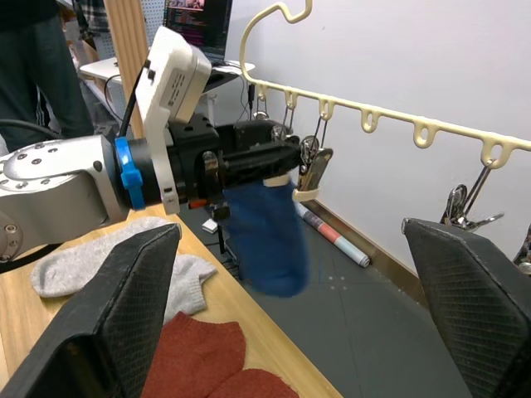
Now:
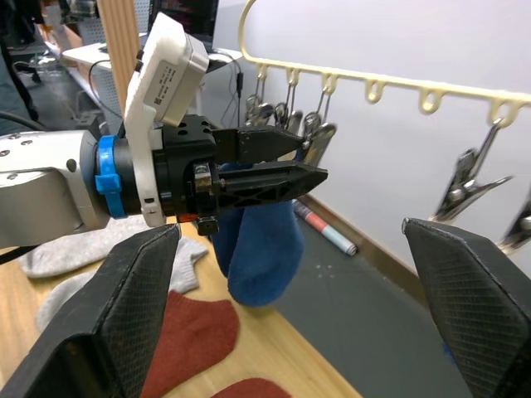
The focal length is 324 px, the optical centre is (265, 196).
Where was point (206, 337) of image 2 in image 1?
[213, 360]
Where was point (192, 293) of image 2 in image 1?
[200, 315]
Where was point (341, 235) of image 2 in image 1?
[354, 247]
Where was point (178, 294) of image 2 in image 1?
[186, 316]
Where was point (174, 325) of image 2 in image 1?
[181, 348]
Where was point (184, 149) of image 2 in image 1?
moved
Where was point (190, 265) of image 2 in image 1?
[198, 286]
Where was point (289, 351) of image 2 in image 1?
[297, 378]
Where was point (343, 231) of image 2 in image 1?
[355, 242]
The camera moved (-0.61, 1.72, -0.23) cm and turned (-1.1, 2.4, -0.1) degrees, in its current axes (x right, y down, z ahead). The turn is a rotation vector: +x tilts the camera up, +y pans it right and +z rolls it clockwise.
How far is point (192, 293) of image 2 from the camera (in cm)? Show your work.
Match in image 1: (200, 315)
Lens distortion: small
With the camera's turn undone = (200, 315) rotated by (1.1, -2.4, 0.1) degrees = (186, 309)
Disparity in y = 309 − 293 = 16 px
Pixels from centre = 309 − 196 = 113 px
Depth = (focal length × move down − pixels from centre × move ahead) / disparity = (324 × 1.72 − 113 × (-0.23)) / 16 = (557.28 − (-25.99)) / 16 = 583.27 / 16 = 36.5 cm
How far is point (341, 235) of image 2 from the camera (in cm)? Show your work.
Match in image 1: (354, 247)
Lens distortion: small
With the camera's turn undone = (354, 247) rotated by (1.1, -2.4, 0.1) degrees = (339, 240)
Disparity in y = 240 − 235 = 5 px, too small to triangulate
Depth by eye ≈ 129.3 cm
